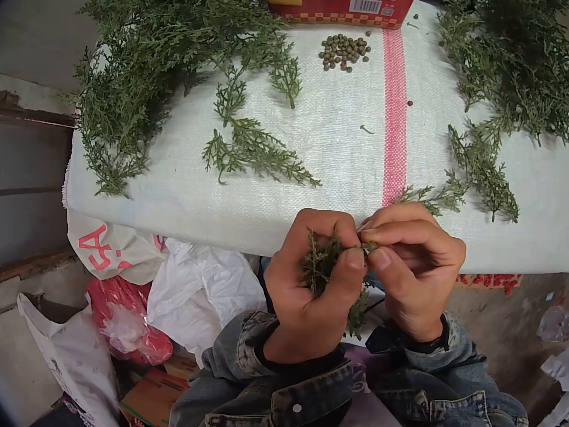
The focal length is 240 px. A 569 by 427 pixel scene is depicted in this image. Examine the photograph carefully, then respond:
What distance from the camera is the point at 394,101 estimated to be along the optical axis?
0.834 ft

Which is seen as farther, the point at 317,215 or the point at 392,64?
the point at 392,64

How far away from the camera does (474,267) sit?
25.7 centimetres

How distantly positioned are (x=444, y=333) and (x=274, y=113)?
1.060 ft

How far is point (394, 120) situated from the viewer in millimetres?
258

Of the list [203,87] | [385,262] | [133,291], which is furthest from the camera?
[133,291]

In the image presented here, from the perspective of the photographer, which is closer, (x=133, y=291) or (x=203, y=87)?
(x=203, y=87)

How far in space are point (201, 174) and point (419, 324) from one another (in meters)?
0.293

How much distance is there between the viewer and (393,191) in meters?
0.266

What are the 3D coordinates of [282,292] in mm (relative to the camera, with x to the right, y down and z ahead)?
(-2, 53, 157)

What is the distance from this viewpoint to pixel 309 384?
0.513 ft

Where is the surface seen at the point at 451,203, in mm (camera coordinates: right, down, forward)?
(202, -11, 244)

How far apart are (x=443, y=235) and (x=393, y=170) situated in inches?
5.15

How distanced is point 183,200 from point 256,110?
0.150 metres

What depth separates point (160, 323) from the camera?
0.689 metres

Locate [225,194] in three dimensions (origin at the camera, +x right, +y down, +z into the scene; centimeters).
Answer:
(-7.3, -2.3, 29.5)

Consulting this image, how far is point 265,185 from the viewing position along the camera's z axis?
287 mm

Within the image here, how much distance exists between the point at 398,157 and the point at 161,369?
1724 mm

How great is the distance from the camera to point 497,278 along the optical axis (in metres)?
0.887

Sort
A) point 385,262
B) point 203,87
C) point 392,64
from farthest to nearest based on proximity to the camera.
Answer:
point 203,87 > point 392,64 > point 385,262

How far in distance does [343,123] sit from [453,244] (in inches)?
7.26

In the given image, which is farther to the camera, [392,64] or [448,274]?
[392,64]

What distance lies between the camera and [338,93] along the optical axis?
0.264 metres
